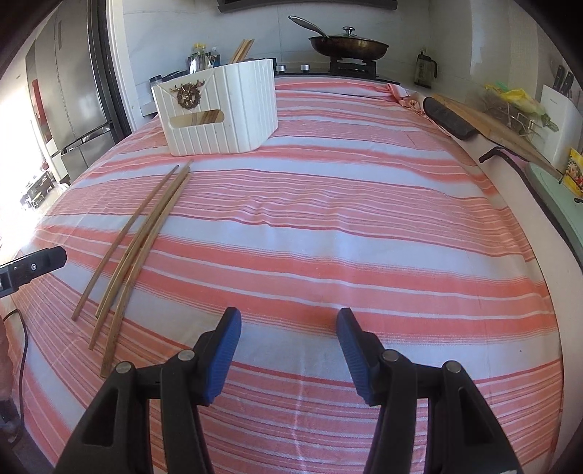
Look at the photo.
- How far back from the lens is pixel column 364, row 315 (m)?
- approximately 0.124 m
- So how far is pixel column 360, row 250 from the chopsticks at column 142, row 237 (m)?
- approximately 0.189 m
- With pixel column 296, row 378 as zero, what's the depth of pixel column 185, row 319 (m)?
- approximately 0.024 m
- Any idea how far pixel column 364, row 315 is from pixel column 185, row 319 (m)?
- approximately 0.110 m
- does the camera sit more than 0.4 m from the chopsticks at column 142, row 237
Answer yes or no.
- no
